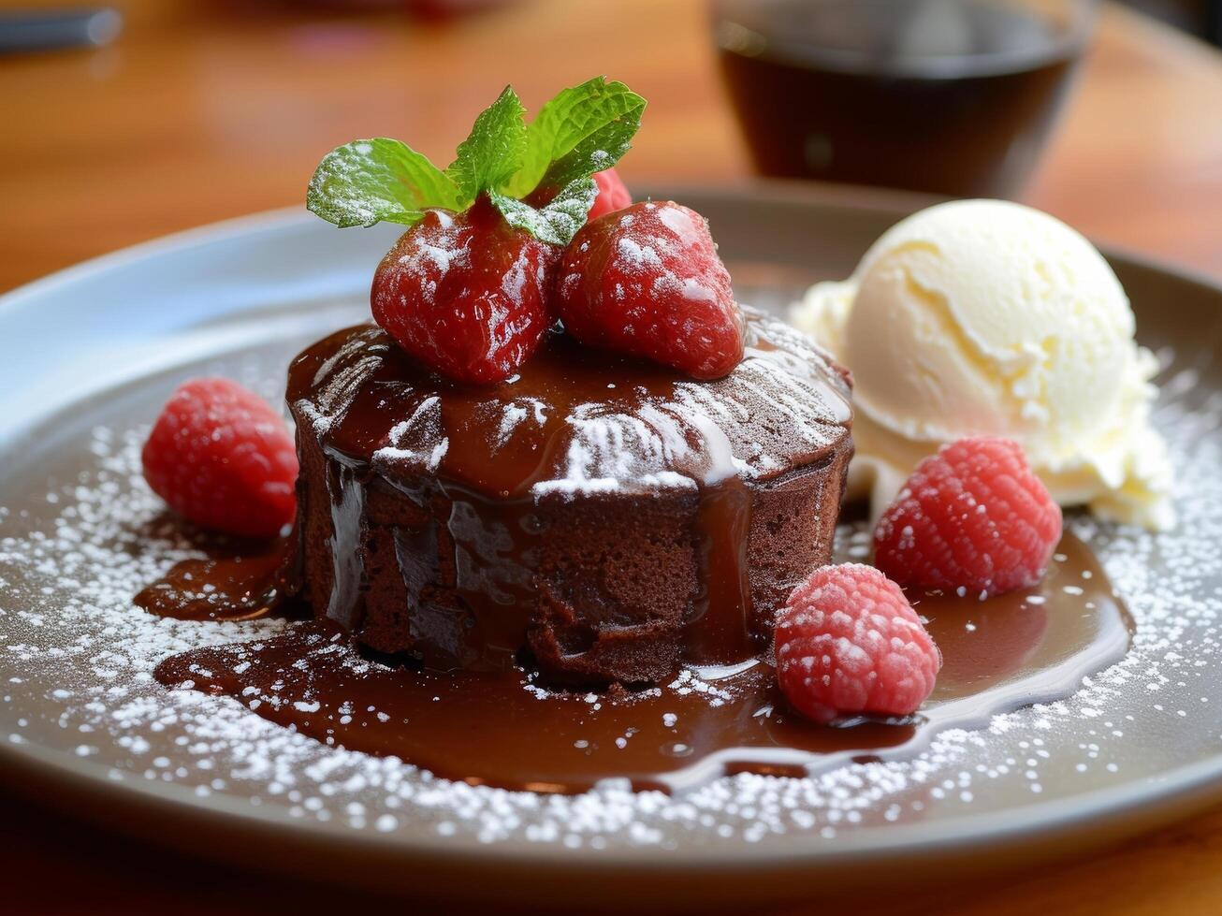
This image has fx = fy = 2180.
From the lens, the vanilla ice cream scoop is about 12.8 inches away.
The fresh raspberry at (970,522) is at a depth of 11.8 inches.
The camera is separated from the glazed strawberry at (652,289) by 10.9 inches.
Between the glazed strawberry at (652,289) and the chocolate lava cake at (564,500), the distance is 1.2 inches.
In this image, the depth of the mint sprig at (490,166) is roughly 10.9 inches.
